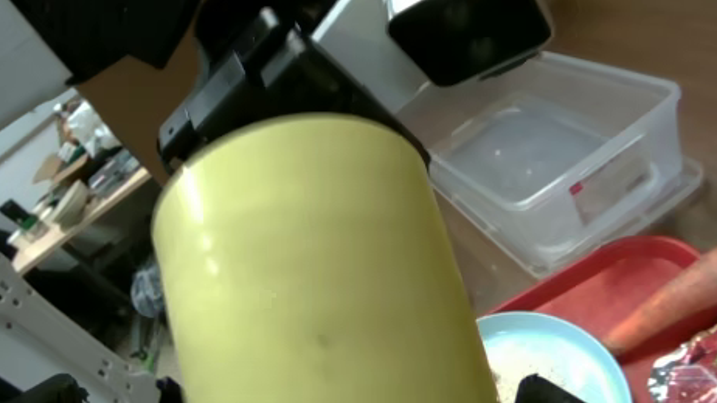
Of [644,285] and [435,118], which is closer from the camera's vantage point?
[644,285]

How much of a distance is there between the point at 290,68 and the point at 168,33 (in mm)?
94

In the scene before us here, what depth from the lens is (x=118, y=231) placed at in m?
2.443

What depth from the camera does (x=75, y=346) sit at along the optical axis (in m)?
0.361

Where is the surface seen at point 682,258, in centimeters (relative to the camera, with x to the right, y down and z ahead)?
(27.6, 4.9, 46.5)

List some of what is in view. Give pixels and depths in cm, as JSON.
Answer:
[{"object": "carrot", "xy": [683, 293], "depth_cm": 41.1}]

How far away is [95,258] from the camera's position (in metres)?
2.434

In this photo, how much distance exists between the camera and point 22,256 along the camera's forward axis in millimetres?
1910

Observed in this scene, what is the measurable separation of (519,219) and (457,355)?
41.9 cm

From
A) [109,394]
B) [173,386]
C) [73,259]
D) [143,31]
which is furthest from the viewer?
[73,259]

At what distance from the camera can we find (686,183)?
52.0 cm

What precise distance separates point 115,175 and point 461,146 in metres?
1.638

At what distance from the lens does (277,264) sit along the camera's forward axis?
0.275ft

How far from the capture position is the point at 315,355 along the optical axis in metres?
0.080

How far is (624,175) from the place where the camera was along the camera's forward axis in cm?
49.4

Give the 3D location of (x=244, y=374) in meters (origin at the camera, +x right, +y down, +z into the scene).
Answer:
(-0.019, 0.029, 0.081)

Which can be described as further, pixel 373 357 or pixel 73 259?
pixel 73 259
